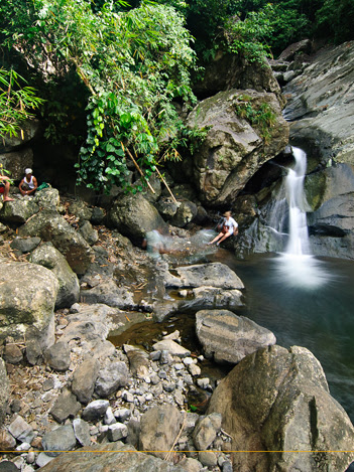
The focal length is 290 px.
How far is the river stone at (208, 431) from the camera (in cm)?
283.0
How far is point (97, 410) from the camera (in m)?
2.953
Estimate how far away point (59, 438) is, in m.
2.617
